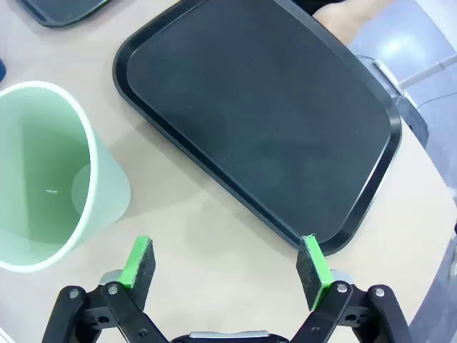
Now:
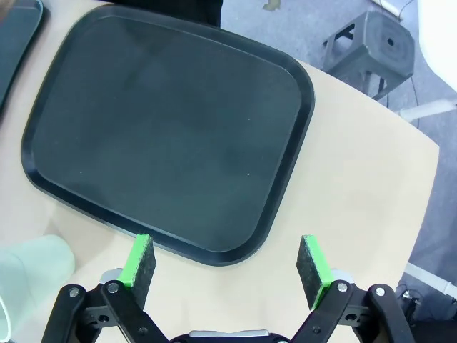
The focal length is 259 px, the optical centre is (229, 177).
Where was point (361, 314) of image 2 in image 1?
on the gripper
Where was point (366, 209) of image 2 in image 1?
[405, 249]
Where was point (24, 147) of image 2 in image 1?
[126, 51]
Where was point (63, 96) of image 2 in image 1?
[196, 31]
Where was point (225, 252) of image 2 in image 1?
hidden
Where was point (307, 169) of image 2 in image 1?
[379, 199]
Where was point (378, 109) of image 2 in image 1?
[427, 174]
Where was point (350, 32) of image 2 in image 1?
hidden
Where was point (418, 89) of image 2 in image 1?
hidden
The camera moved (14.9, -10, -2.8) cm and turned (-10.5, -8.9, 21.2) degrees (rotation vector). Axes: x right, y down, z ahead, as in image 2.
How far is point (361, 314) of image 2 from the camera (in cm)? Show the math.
Same point in image 1: it moves with the camera, so can't triangulate
Estimated depth ≈ 8.6 cm
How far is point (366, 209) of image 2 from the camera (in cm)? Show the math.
Same point in image 1: (405, 249)
Lens distortion: too large to triangulate
Estimated depth ≈ 30.9 cm
